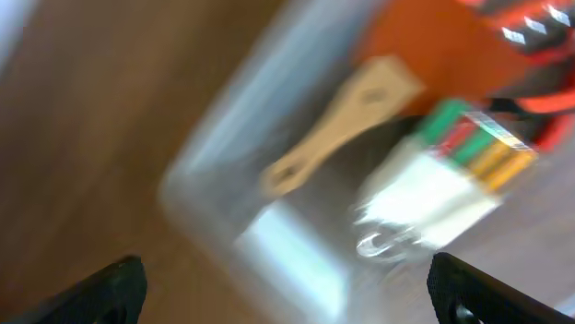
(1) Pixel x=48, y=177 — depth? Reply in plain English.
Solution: Pixel x=48, y=177 sits 30.0 centimetres from the camera.
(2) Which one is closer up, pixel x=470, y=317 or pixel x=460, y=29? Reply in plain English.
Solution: In the depth comparison of pixel x=470, y=317 and pixel x=460, y=29, the closer one is pixel x=470, y=317.
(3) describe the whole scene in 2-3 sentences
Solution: A blurry, tilted shot looks down into a grey container resting on a brown surface. Inside are a tan wooden piece, a white item with green, red and yellow-orange stripes at one end, and several red or orange items near the top right. Two dark gripper tips poke in at the bottom edge.
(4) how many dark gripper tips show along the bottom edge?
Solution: Two
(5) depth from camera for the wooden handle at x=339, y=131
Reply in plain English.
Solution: The estimated depth of the wooden handle at x=339, y=131 from the camera is 20.3 centimetres.
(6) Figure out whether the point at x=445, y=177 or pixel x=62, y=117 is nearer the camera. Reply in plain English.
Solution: For pixel x=62, y=117 versus the point at x=445, y=177, closer to the camera is the point at x=445, y=177.
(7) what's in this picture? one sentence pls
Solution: A blurry view of a grey bin on a brown surface, holding a light wooden tool-like item, a white item with coloured stripes, and some red and orange things.
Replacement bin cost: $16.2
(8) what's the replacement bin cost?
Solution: The replacement bin costs $16.2.
